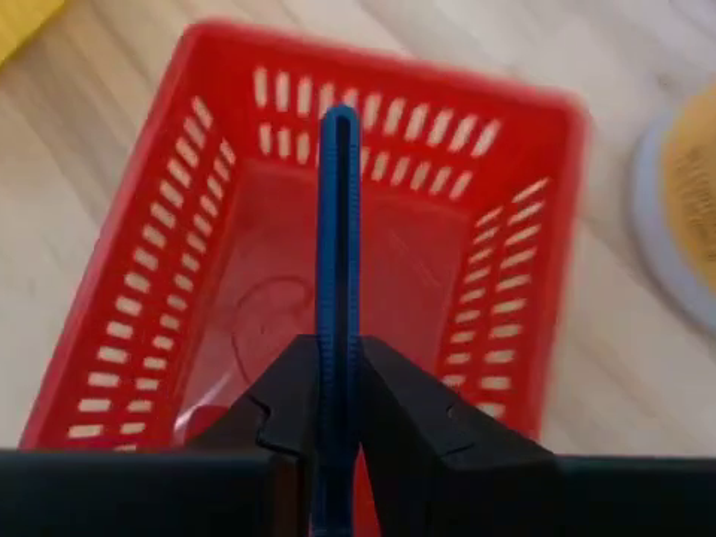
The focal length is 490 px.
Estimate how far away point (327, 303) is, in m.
0.109
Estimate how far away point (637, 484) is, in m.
0.034
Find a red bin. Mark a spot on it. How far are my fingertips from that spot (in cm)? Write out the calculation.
Where the fingertips would meet: at (346, 354), depth ≈ 10.9 cm
Red bin: at (137, 312), depth ≈ 14.9 cm
Forward = object depth - fingertip depth = 14.9 - 10.9 = 4.0 cm
Right of the fingertips ≈ -6.0 cm
Down from the fingertips ≈ -0.6 cm
Total distance = √(forward² + right² + down²) = √(4.0² + (-6.0)² + (-0.6)²) = 7.2 cm
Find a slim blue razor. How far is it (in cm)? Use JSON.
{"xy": [339, 237], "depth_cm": 11.3}
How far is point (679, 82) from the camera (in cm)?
18.9
